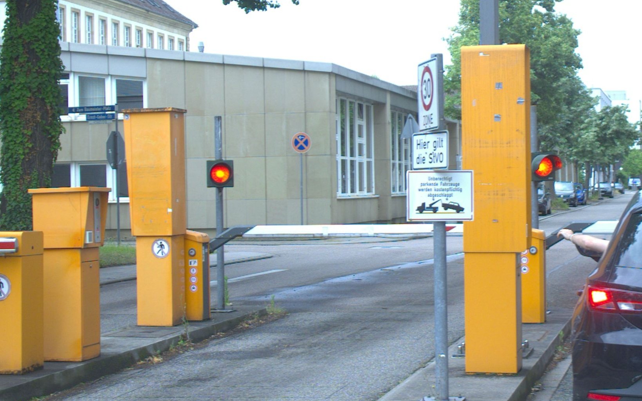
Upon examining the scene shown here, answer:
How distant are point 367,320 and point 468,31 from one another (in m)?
37.9

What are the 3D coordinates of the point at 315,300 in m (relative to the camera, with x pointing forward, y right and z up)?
(16.76, -0.07, -1.24)

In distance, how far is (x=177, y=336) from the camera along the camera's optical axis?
12123mm

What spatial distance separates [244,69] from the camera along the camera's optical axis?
1560 inches

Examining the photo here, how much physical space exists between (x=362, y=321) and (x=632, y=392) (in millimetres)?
7722

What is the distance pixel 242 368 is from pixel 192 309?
238 cm

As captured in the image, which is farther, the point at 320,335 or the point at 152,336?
the point at 320,335

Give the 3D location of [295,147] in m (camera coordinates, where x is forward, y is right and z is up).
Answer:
(39.30, -0.75, 1.53)

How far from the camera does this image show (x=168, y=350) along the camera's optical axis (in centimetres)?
1152

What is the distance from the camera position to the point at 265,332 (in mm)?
13398

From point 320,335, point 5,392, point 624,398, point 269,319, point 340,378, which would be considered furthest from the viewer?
point 269,319

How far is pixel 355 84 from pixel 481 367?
104 feet

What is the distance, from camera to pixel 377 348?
1188 centimetres

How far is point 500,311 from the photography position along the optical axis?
9080 mm

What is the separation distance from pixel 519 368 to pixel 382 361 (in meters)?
2.24

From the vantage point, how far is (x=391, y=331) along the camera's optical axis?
13242 millimetres

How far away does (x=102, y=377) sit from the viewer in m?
10.3

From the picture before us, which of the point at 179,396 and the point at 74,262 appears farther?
the point at 74,262

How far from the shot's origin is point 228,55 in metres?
39.7

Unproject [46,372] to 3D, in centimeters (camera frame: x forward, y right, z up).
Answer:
(978, -199, -124)

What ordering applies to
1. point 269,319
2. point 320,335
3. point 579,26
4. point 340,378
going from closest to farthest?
point 340,378, point 320,335, point 269,319, point 579,26

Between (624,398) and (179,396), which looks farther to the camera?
(179,396)

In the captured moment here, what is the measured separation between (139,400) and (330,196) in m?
29.6
